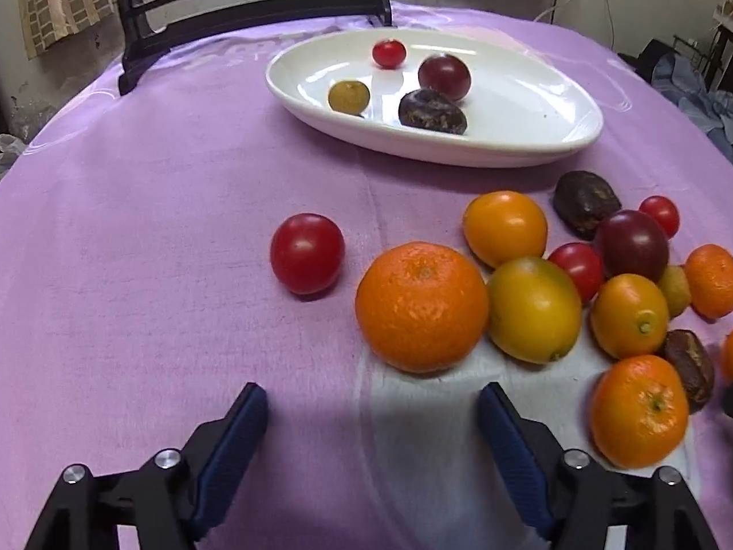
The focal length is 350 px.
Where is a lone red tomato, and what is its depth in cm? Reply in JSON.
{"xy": [307, 253], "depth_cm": 12.9}
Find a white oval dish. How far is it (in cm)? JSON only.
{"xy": [521, 146], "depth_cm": 14.9}
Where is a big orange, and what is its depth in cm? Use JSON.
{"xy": [422, 307], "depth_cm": 10.5}
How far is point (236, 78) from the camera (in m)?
0.270
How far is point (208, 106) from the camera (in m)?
0.243
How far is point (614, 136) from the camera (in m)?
0.237
